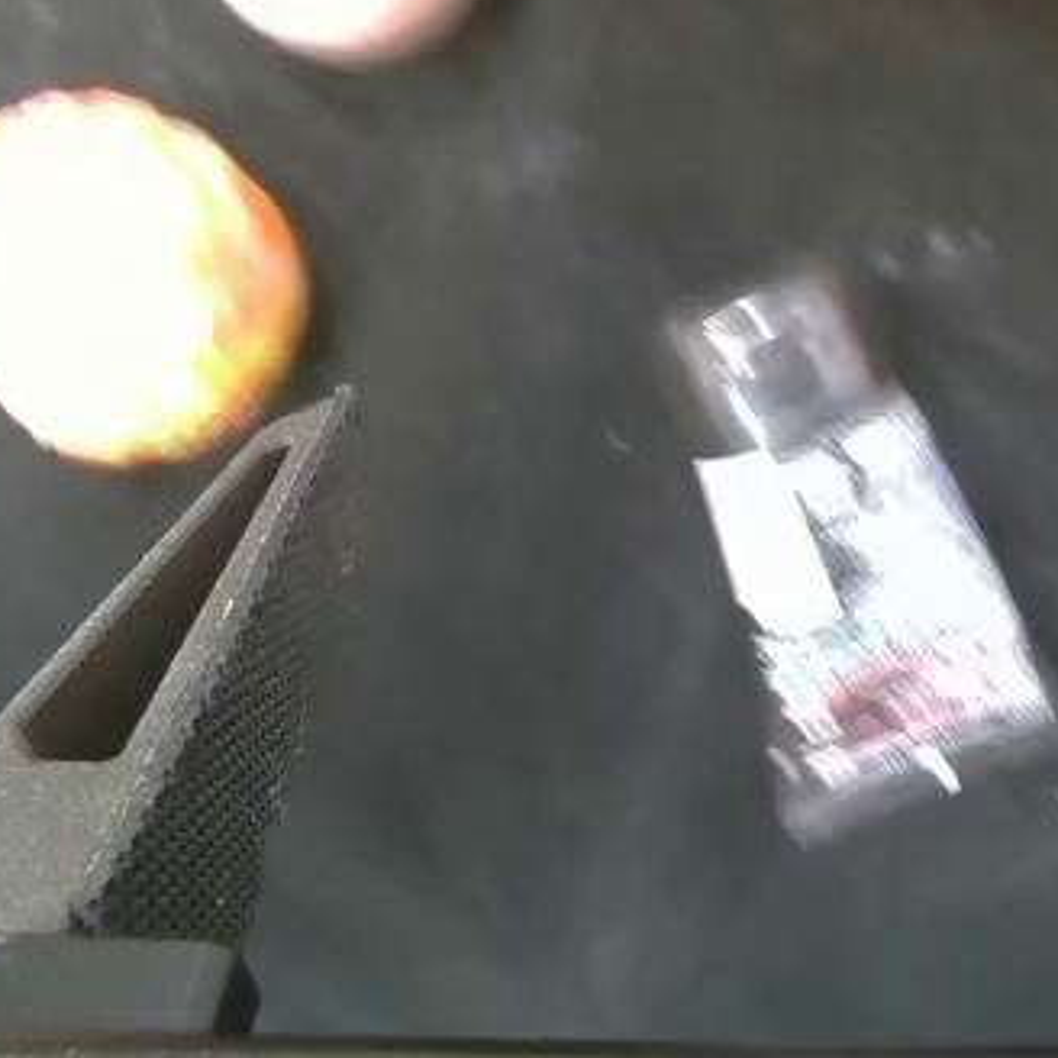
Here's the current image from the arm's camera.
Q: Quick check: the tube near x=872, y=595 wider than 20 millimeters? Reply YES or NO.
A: YES
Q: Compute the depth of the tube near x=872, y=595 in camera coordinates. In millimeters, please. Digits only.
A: 226
